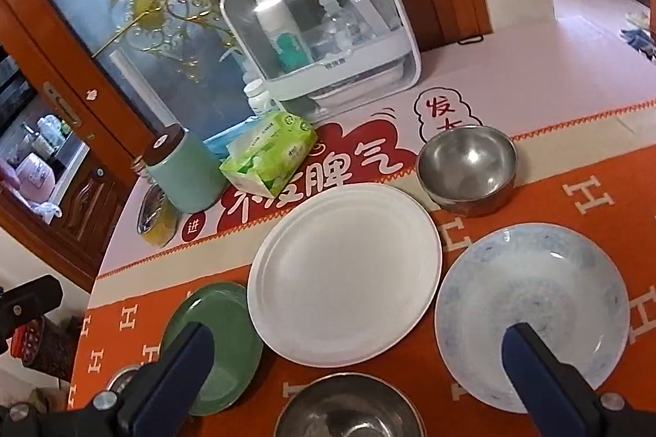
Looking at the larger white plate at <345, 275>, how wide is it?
22.6 cm.
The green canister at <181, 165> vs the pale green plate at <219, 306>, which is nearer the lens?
The pale green plate.
